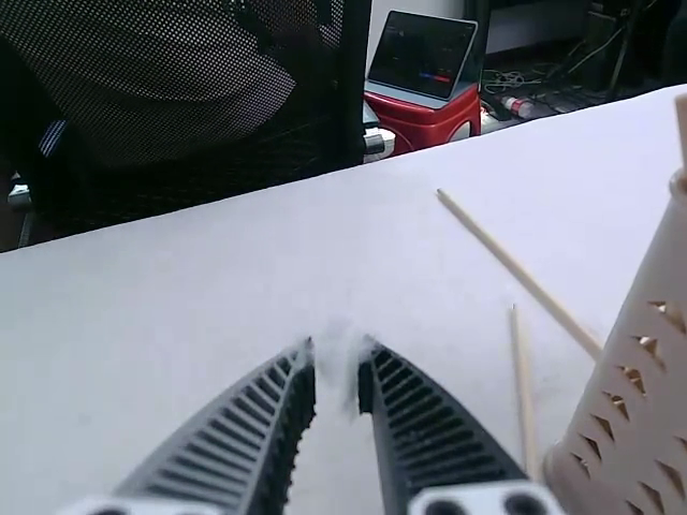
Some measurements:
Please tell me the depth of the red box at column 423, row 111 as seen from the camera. 122.5 centimeters
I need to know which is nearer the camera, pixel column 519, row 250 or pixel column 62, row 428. pixel column 62, row 428
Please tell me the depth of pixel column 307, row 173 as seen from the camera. 68.5 centimeters
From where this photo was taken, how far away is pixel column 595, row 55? 232.0 centimeters
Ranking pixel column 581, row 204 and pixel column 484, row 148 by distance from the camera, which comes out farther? pixel column 484, row 148
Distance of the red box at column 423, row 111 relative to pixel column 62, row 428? 112.4 centimeters
